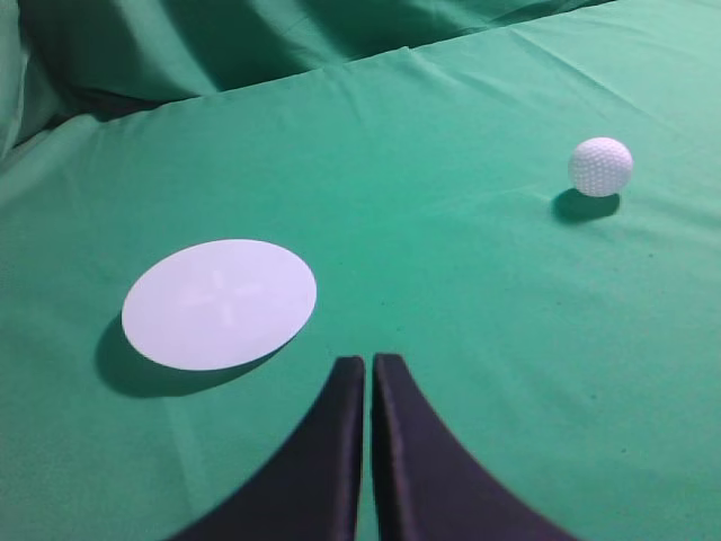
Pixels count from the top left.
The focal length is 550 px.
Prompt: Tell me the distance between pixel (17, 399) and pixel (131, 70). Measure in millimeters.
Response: Close to 440 millimeters.

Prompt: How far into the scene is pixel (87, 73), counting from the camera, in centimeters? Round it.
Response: Roughly 63 centimeters.

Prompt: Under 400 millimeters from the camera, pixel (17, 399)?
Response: Yes

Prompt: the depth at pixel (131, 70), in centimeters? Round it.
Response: I'd estimate 64 centimeters.

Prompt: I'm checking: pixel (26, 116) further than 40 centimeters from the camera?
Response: Yes

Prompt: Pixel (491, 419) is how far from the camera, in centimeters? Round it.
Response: Pixel (491, 419) sits about 26 centimeters away.

